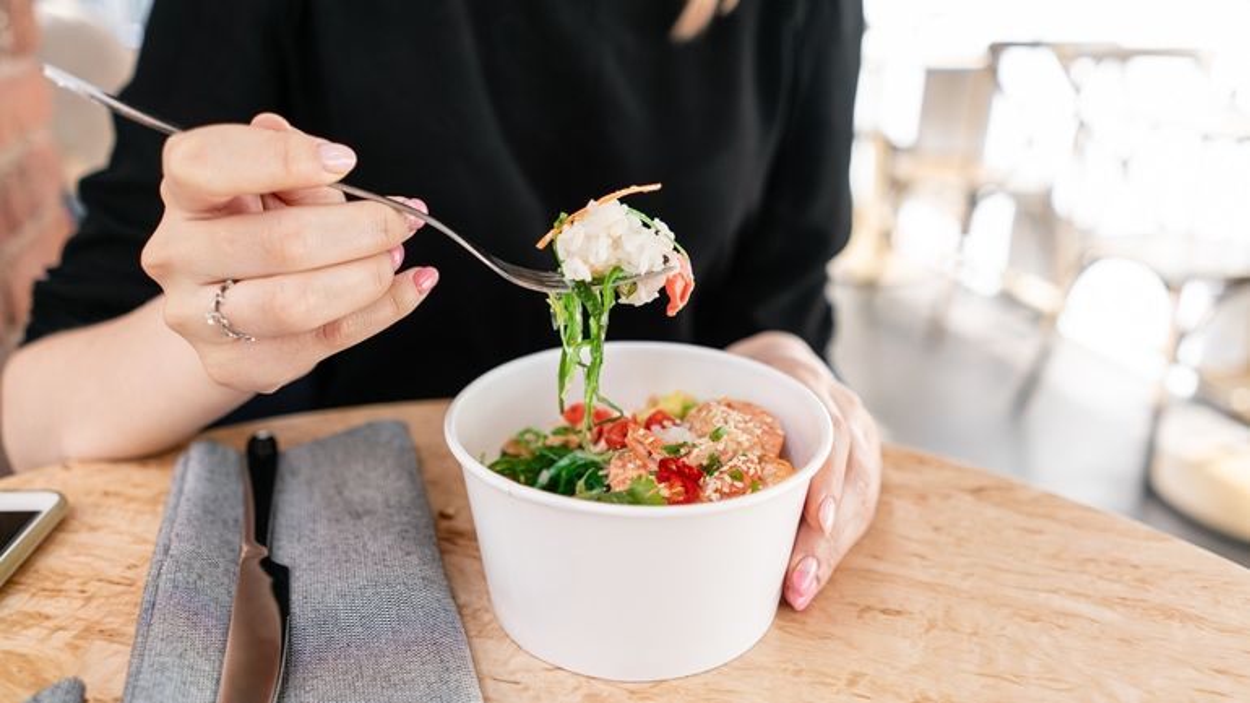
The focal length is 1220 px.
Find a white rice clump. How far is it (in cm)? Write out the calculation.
Pixel: (616, 247)
Endpoints: (557, 234), (669, 260)
Span in pixels = √((669 - 557)² + (260 - 234)²) = 115 px
Real span ≈ 4.1 cm
Depth = focal length · real span / span in pixels = 1220 · 4.1 / 115 = 43.5 cm
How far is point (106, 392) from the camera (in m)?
0.499
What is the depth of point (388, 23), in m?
0.597
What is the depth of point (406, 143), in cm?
61.6
